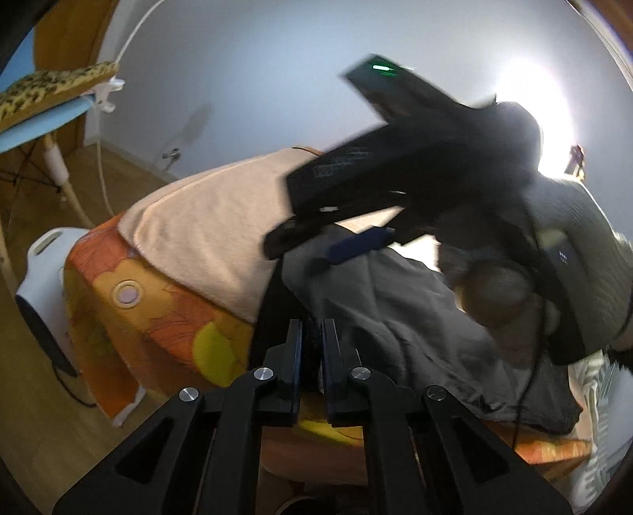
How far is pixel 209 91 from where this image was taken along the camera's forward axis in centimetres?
62.4

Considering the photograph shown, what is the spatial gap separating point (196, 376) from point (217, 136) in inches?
31.86

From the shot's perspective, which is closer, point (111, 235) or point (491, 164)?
point (491, 164)

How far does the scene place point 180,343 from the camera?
123 mm

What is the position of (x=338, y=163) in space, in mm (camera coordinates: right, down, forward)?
(11, -42, 97)

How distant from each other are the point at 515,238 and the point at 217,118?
0.861 m

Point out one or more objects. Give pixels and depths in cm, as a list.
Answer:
- black pants (396, 317): 19.7 cm
- bed (131, 317): 11.9 cm

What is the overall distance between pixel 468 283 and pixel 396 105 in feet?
0.314

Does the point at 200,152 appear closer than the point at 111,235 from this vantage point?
No

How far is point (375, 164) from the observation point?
0.288ft

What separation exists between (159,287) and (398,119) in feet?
0.559

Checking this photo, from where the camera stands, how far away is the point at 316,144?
0.647 meters

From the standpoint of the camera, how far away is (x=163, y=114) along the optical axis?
2.284 ft

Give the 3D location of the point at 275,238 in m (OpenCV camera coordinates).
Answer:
(-0.023, -0.016, 0.153)

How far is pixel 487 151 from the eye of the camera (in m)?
0.070

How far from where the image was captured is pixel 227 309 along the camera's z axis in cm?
15.4

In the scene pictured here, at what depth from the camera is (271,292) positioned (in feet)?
0.552
